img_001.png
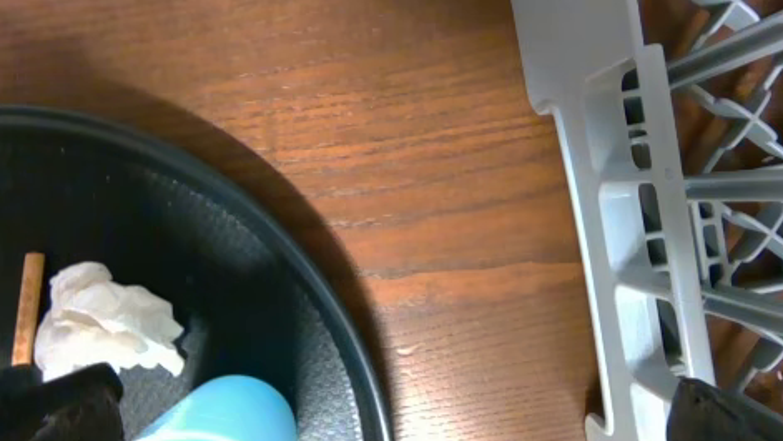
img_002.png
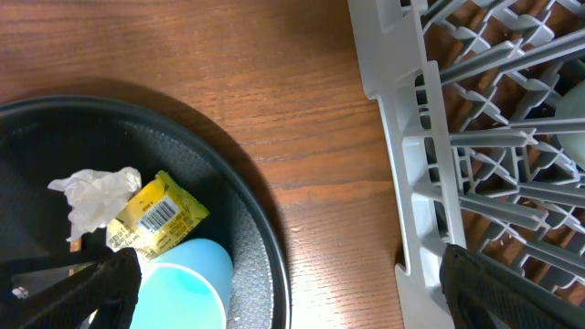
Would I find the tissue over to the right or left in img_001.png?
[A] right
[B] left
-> B
